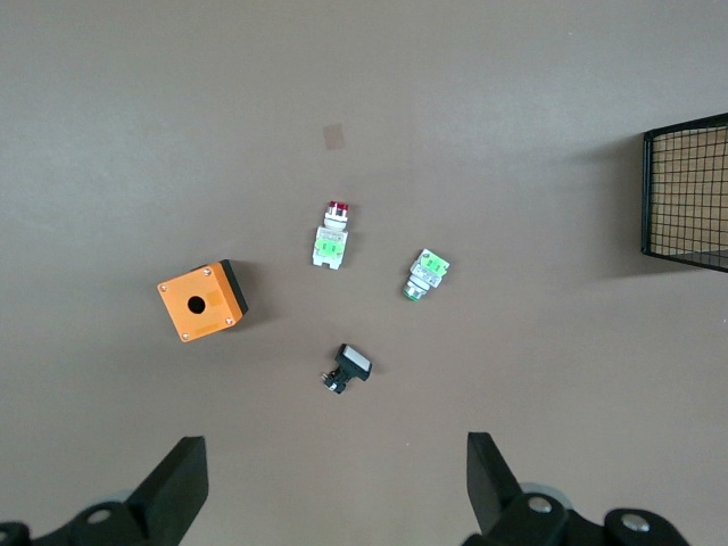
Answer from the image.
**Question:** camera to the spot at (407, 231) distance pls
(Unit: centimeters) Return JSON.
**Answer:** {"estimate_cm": 57}

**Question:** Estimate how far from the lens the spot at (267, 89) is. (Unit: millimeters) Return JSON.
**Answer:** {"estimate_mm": 538}

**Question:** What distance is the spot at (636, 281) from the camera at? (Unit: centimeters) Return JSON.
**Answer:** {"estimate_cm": 59}

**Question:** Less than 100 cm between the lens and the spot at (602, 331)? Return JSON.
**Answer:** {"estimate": true}

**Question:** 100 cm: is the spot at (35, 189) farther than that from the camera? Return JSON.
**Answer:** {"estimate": false}

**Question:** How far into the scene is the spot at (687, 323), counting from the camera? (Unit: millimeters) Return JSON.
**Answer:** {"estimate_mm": 597}

